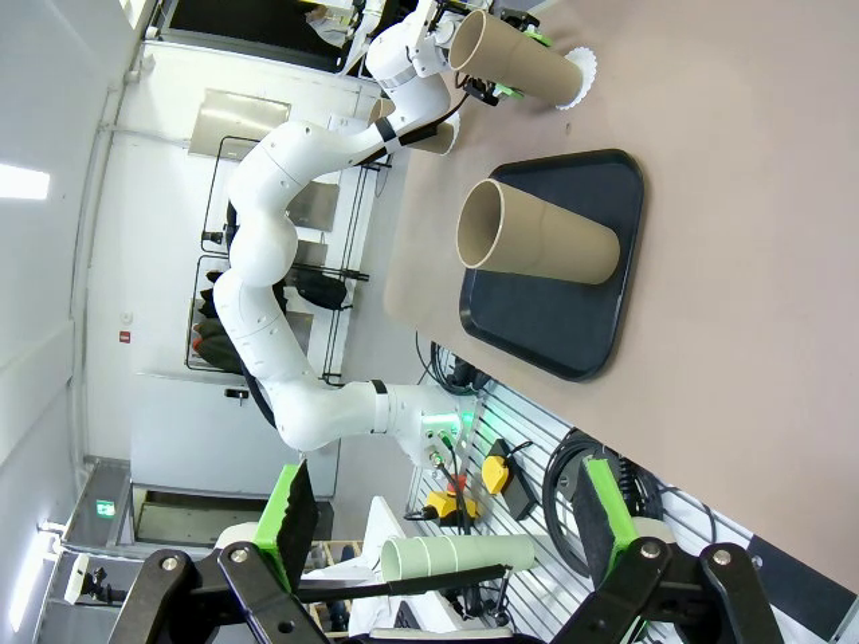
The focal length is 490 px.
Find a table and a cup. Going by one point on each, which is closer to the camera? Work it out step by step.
Table: pixel (752, 297), depth ≈ 34.1 cm
Cup: pixel (537, 244), depth ≈ 43.3 cm
Compare the depths: 34.1 < 43.3
Answer: table
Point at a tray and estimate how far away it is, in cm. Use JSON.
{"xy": [571, 337], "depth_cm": 54.8}
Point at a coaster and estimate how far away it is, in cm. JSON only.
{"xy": [588, 62], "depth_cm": 54.7}
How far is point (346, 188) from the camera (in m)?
4.18
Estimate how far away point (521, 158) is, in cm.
68.0
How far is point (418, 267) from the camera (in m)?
0.99
